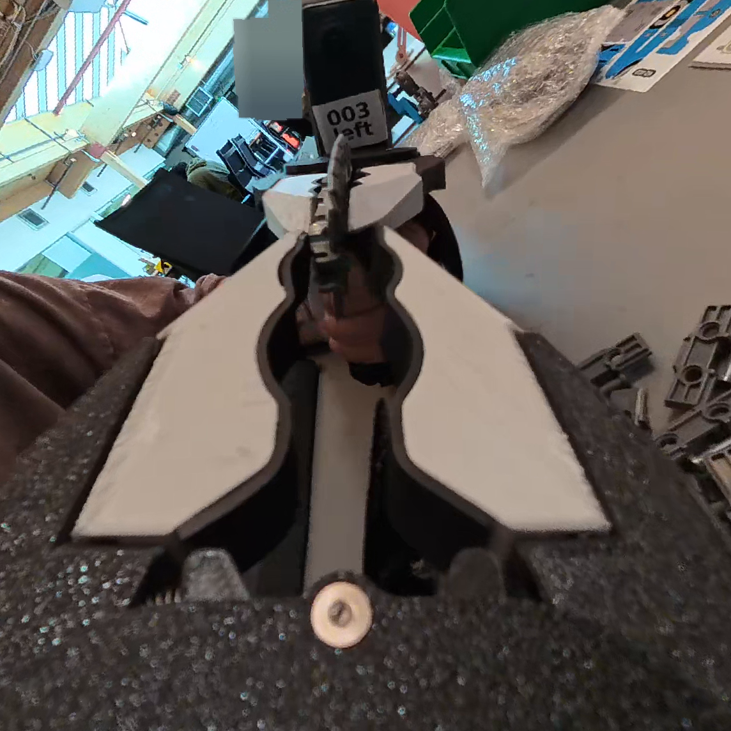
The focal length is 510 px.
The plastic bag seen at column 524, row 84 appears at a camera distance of 31.8 cm.
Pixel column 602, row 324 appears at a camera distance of 21.1 cm.
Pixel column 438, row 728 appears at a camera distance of 5.0 cm.
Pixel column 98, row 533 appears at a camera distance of 6.6 cm.
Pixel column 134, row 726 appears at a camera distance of 4.9 cm.
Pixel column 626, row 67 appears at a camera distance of 30.7 cm.
